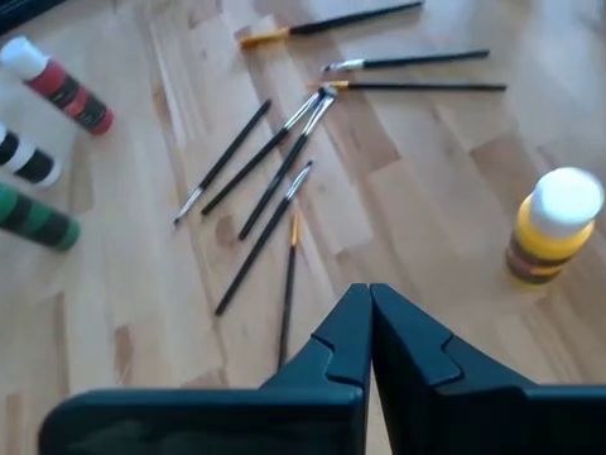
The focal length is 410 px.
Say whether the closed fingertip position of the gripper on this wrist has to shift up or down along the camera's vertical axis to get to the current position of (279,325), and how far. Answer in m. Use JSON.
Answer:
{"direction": "down", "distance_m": 0.051}

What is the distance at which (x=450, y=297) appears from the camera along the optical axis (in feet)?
0.86

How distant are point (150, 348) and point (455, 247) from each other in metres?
0.24

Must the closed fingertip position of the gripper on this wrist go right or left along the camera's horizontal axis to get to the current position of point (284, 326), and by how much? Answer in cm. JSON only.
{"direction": "left", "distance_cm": 3.2}

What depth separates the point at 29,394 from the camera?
0.34 metres

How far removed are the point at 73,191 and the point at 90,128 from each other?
66 mm

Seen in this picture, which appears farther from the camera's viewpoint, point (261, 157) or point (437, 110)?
point (261, 157)

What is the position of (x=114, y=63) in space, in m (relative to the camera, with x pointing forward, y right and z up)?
(0.479, -0.213, 0.186)

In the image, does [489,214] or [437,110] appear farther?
[437,110]

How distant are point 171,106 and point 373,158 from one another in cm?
22.2

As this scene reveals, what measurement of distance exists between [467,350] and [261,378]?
239 mm

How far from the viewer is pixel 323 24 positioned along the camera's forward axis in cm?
39.2

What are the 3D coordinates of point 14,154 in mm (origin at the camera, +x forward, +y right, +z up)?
(389, -260, 66)

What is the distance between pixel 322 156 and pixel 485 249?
0.15m

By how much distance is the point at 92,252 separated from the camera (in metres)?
0.38

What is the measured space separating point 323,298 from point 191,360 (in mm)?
108

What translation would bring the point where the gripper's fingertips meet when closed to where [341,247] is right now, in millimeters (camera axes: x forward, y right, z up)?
(193, 9, 4)

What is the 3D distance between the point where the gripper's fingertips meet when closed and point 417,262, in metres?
0.18

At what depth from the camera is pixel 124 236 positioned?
37.2 cm

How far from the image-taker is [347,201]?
314 mm

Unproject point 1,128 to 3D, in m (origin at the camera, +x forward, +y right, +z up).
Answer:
(0.380, -0.264, 0.087)

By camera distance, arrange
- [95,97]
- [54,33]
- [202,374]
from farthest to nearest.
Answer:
[54,33], [95,97], [202,374]

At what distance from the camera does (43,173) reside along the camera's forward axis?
41.5 cm

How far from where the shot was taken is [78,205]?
1.333 feet

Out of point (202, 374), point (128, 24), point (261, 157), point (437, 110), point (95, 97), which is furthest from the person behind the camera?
point (128, 24)

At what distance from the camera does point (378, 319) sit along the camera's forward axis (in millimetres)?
83
